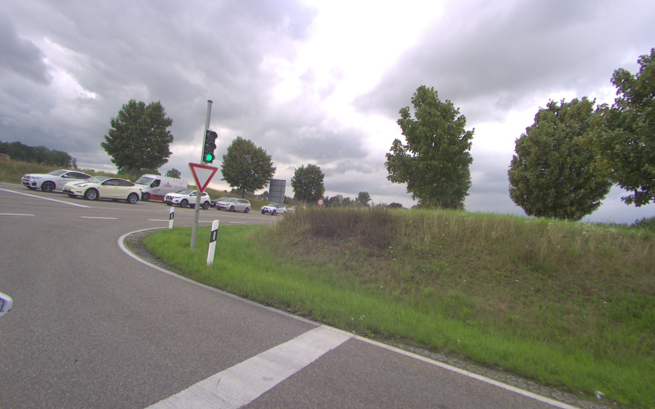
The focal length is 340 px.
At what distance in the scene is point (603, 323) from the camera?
5533 millimetres

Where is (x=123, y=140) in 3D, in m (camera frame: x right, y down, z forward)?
(-23.68, -8.09, 38.77)

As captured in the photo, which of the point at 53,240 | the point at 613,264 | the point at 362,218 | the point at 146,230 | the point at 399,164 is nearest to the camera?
the point at 613,264

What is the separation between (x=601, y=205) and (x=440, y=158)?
24238 mm

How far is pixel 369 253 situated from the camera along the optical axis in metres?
8.88

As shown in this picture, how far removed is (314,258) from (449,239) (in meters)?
3.50

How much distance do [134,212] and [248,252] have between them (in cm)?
1096

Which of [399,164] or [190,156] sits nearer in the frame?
[190,156]

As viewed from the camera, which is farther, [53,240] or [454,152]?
[454,152]

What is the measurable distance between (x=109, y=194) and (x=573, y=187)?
36562 millimetres

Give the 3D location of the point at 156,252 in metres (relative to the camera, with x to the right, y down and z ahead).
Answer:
(-4.11, 0.88, 8.02)

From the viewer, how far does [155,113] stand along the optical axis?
1599 inches

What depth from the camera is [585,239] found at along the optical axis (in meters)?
7.45

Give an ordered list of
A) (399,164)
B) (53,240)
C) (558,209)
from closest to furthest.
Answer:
1. (53,240)
2. (399,164)
3. (558,209)

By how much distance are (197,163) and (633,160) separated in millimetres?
18490

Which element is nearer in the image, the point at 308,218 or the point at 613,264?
the point at 613,264

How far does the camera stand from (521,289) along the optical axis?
666 cm

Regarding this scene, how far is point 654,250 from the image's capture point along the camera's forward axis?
6.70m

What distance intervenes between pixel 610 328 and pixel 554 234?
105 inches

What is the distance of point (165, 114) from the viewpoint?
41787mm

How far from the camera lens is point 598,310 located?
5.82m

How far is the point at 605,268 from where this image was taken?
6.56 metres

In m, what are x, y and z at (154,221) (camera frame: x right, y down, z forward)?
(-7.74, 0.35, 14.91)
